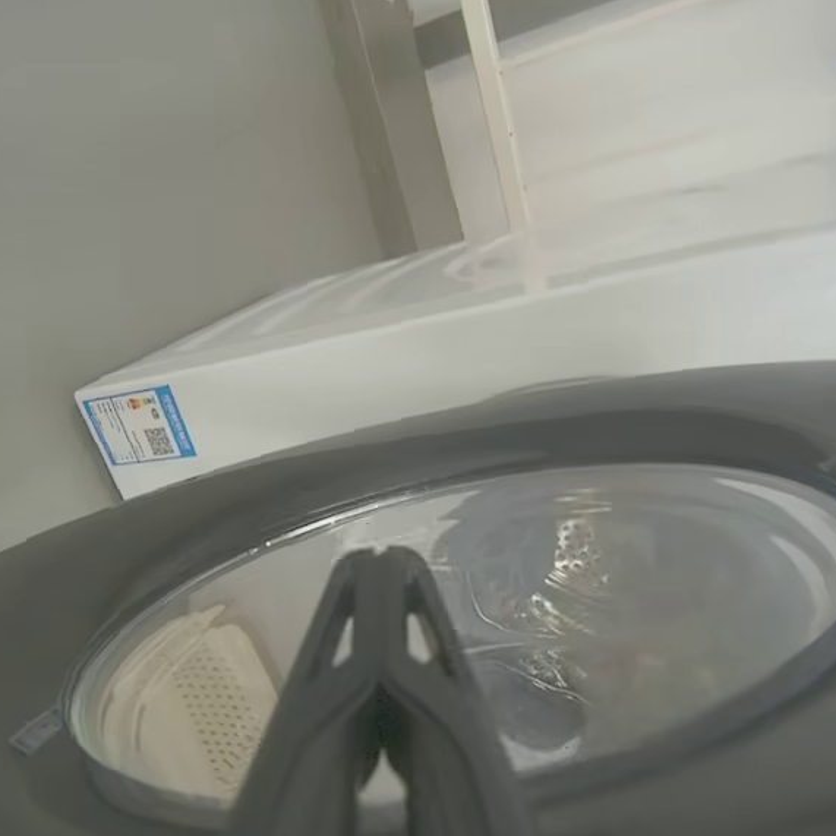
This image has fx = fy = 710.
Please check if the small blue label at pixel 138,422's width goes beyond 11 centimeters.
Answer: no
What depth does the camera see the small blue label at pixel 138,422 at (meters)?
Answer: approx. 0.632 meters
